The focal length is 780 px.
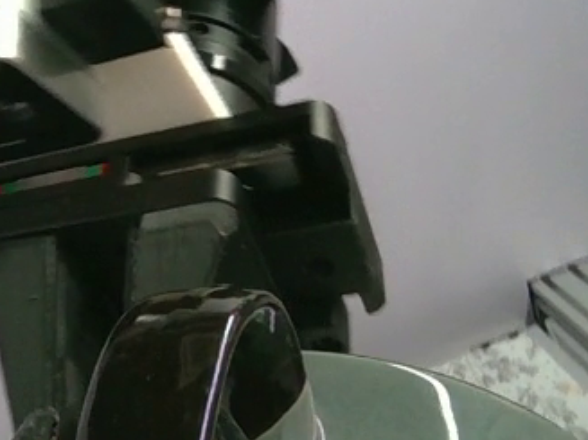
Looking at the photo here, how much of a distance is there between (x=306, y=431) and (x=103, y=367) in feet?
0.126

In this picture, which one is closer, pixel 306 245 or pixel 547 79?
pixel 306 245

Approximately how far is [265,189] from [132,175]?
0.030 metres

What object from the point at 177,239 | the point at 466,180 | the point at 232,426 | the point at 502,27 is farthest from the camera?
the point at 466,180

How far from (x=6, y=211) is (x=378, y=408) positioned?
98 millimetres

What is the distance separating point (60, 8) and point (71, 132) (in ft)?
0.102

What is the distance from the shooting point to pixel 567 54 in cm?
82.0

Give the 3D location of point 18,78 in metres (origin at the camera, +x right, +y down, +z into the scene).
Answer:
(-0.046, -0.024, 0.124)

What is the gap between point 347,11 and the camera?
739mm

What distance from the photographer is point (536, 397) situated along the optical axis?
0.769m

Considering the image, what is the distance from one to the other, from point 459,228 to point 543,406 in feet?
0.628

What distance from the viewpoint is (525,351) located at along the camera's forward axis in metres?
0.822

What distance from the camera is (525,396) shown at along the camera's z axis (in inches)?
30.49

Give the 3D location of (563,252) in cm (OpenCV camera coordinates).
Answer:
(27.4, 3.1, 90.7)

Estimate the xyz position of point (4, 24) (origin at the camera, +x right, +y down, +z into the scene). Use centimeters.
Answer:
(-4.7, -3.2, 11.9)

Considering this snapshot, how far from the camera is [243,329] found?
3.65 inches

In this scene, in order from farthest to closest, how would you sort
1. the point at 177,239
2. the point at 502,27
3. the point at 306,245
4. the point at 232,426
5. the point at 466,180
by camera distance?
1. the point at 466,180
2. the point at 502,27
3. the point at 306,245
4. the point at 177,239
5. the point at 232,426

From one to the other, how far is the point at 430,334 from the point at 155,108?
0.763m

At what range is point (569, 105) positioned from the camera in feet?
2.763

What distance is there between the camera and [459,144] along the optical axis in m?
0.824

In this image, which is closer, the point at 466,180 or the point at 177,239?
the point at 177,239

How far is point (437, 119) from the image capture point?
80.7cm

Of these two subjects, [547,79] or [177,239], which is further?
[547,79]
